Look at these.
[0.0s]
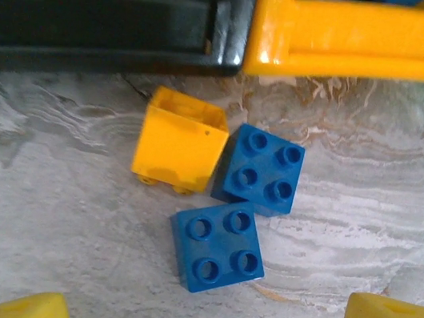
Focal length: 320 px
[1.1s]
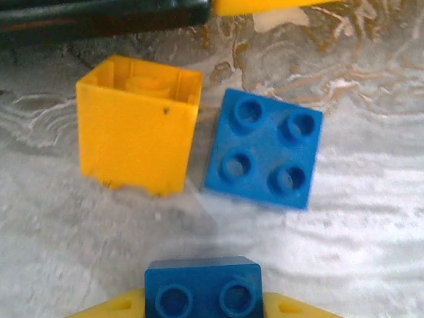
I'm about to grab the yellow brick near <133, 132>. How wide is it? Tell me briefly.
Roughly 32 millimeters.

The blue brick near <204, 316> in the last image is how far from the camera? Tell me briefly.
I'd say 80 millimeters.

